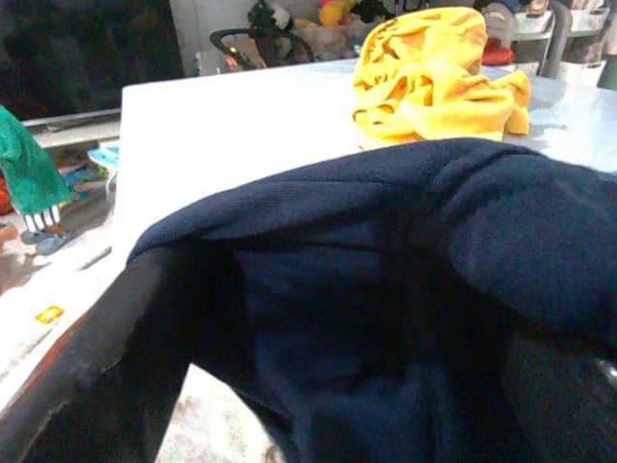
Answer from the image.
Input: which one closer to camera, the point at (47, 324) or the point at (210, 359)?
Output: The point at (210, 359), I think.
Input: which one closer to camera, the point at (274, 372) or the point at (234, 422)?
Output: The point at (274, 372), I think.
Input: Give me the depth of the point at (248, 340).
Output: Maybe 0.105 meters.
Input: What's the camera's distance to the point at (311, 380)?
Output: Its depth is about 0.108 meters.
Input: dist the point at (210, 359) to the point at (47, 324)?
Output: Straight line: 1.403 meters.
